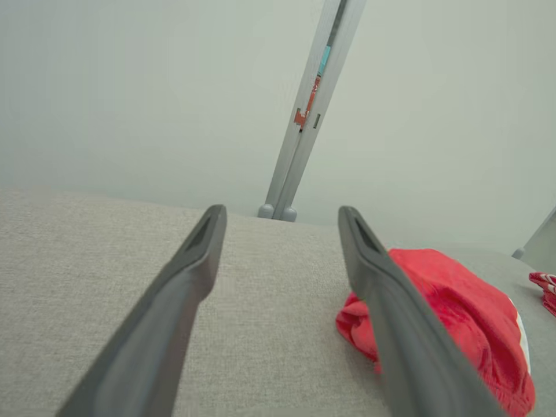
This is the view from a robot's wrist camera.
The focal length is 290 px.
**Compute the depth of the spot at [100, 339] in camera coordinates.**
8.2 in

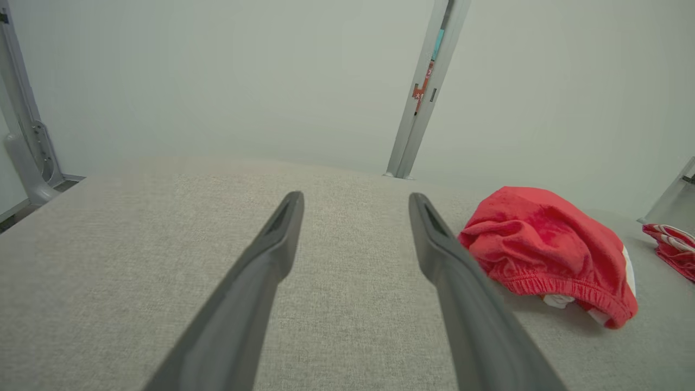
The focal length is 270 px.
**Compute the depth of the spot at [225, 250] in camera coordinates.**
10.0 in

